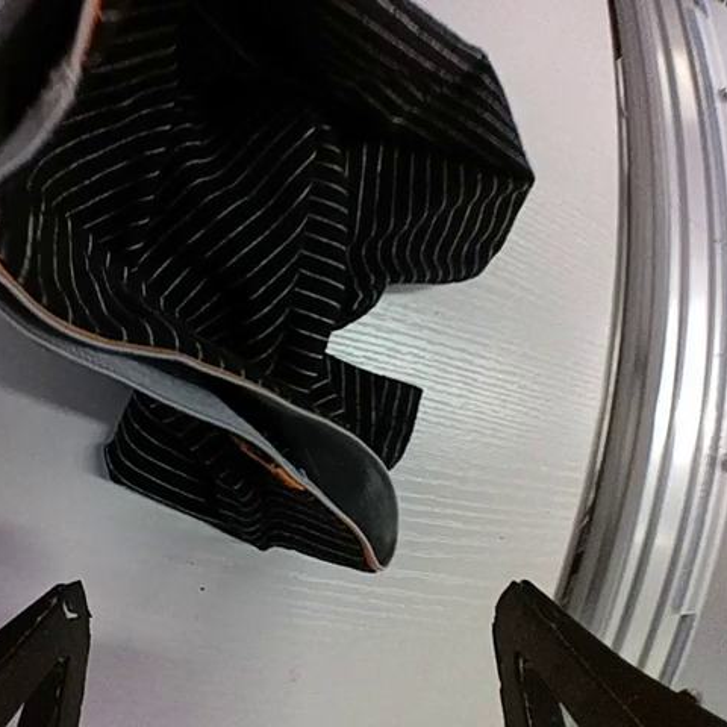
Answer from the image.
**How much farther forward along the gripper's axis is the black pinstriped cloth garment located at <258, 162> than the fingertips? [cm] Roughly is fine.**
7

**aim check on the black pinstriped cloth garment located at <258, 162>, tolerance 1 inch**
no

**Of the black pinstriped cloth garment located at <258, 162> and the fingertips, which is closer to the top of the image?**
the black pinstriped cloth garment located at <258, 162>

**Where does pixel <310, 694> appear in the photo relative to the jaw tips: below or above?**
below

